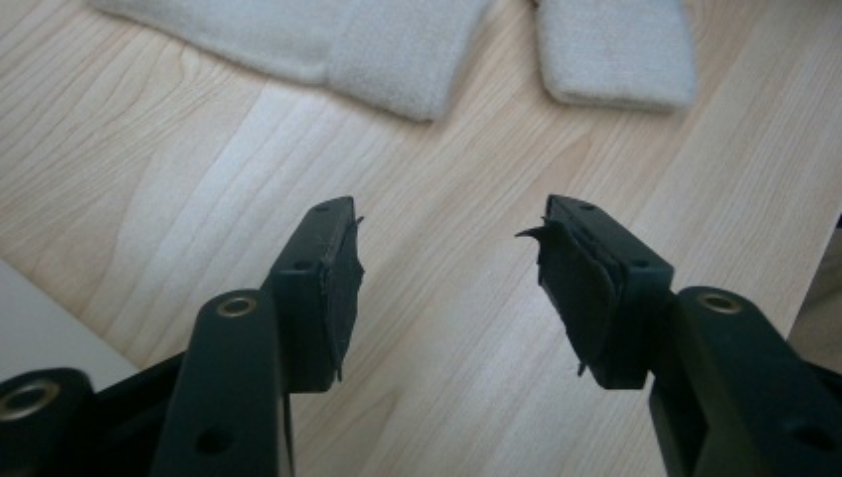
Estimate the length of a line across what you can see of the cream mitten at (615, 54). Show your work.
True span ≈ 6.7 cm
Edge pixels: (541, 54), (692, 54)
Span in pixels = 692 - 541 = 151 px
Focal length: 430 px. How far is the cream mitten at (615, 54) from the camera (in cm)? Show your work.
Depth = focal length · true span / span in pixels = 430 · 6.7 / 151 = 19.1 cm
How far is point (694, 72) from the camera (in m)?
0.195
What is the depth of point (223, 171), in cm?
17.5
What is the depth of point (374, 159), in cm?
18.5
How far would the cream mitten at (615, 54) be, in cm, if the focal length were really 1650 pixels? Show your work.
Depth = focal length · true span / span in pixels = 1650 · 6.7 / 151 = 73.2 cm
